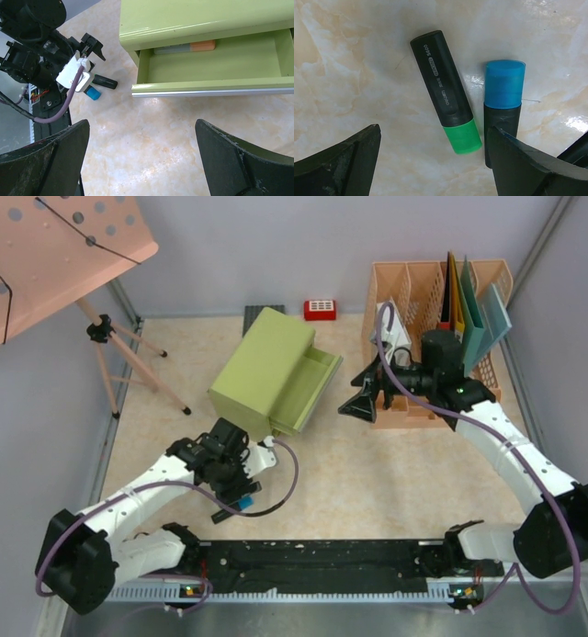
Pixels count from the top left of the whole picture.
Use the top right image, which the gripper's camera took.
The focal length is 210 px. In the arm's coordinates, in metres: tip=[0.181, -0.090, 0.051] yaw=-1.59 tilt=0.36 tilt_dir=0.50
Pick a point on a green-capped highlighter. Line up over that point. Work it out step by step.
Green-capped highlighter: pixel (444, 92)
Where the gripper would land: (437, 112)
Offset right in the picture: about 0.004 m
Offset up in the picture: about 0.019 m
Picture right, in the arm's axes = (cos(yaw), sin(yaw)) = (cos(-1.59), sin(-1.59)) = (-0.019, -1.000)
Picture up, in the arm's axes = (-sin(yaw), cos(yaw)) = (1.000, -0.019)
Move = offset right * picture right + offset up * picture up = 0.004 * (-0.019, -1.000) + 0.019 * (1.000, -0.019) = (0.019, -0.004) m
Goal = tip + move = (0.181, -0.090) + (0.019, -0.004) = (0.200, -0.094) m
Distance to move = sqrt(0.019^2 + (-0.004)^2) = 0.019 m
Already lined up (within 0.02 m)? 0.019 < 0.02, so yes
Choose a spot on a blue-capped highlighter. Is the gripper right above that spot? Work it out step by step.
Blue-capped highlighter: pixel (503, 96)
Where the gripper would land: (437, 112)
Offset right in the picture: about 0.047 m
Offset up in the picture: about 0.019 m
Picture right, in the arm's axes = (cos(yaw), sin(yaw)) = (cos(-1.59), sin(-1.59)) = (-0.019, -1.000)
Picture up, in the arm's axes = (-sin(yaw), cos(yaw)) = (1.000, -0.019)
Move = offset right * picture right + offset up * picture up = 0.047 * (-0.019, -1.000) + 0.019 * (1.000, -0.019) = (0.018, -0.047) m
Goal = tip + move = (0.181, -0.090) + (0.018, -0.047) = (0.199, -0.137) m
Distance to move = sqrt(0.018^2 + (-0.047)^2) = 0.050 m
Lined up (within 0.02 m)? 0.050 >= 0.02, so no
